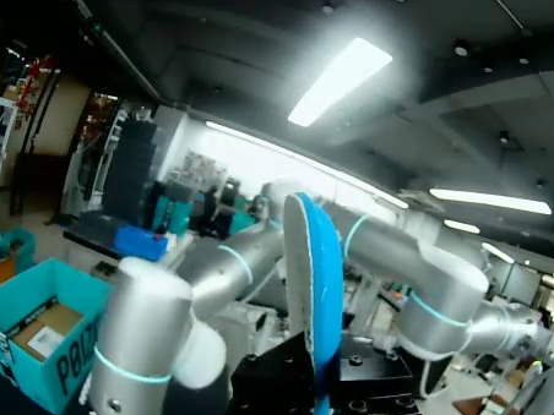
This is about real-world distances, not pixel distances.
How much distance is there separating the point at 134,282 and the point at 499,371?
504.2 cm

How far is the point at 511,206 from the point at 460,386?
271.1 cm

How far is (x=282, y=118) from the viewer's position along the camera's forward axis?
5.991 m

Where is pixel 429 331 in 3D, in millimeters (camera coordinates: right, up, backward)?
(242, -198, -330)

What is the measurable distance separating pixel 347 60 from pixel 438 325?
1903 millimetres

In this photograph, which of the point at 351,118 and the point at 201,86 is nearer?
the point at 351,118

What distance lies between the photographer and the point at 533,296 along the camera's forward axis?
13.496 ft

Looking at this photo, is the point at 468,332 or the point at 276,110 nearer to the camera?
the point at 468,332

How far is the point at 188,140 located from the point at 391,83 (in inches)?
192.99

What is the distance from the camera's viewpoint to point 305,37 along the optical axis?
2515mm

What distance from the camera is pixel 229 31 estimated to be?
3.077 meters

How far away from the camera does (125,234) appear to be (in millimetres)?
1389

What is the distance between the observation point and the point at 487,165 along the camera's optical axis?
10.265 feet

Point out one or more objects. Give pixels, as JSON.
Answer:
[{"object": "insole", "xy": [311, 309]}]

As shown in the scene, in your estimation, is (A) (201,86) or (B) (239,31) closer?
(B) (239,31)

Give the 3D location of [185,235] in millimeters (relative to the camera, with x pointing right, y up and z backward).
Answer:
(-837, -231, -2253)

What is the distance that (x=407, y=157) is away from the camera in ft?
17.088

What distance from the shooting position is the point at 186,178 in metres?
6.175
